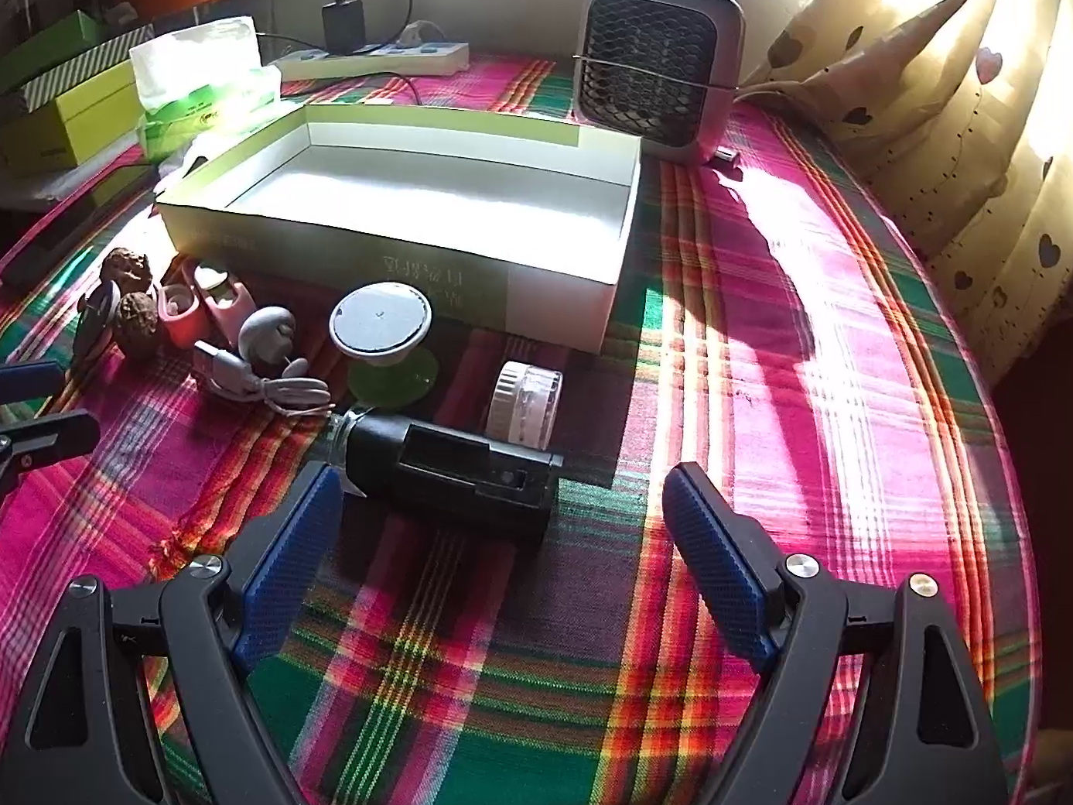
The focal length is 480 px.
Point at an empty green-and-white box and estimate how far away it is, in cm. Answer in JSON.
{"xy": [425, 210], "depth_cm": 25.0}
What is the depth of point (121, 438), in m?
0.15
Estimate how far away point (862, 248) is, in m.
0.25
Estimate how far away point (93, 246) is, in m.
0.25
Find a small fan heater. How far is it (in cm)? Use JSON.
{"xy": [657, 63], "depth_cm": 26.0}
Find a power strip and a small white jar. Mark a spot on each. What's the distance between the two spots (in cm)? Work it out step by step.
Power strip: pixel (378, 56), depth ≈ 45.7 cm
Small white jar: pixel (525, 400), depth ≈ 13.9 cm
Gap across the image ≈ 36.9 cm
Depth gap = 45.7 - 13.9 = 31.8 cm
Straight-line distance = √(gap across the image² + depth gap²) = √(36.9² + 31.8²) = 48.7 cm
